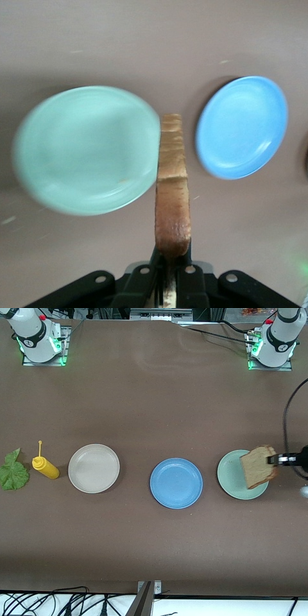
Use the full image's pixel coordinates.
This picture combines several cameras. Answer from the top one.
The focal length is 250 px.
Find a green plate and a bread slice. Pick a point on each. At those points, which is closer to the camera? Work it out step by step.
Green plate: pixel (87, 149), depth ≈ 37.4 cm
Bread slice: pixel (172, 185), depth ≈ 13.4 cm
Comparison: 13.4 < 37.4
Closer to the camera: bread slice
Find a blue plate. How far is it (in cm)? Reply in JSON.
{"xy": [242, 127], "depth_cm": 47.3}
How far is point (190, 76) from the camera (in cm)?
40.6
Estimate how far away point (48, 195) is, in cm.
36.7
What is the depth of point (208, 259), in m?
0.612
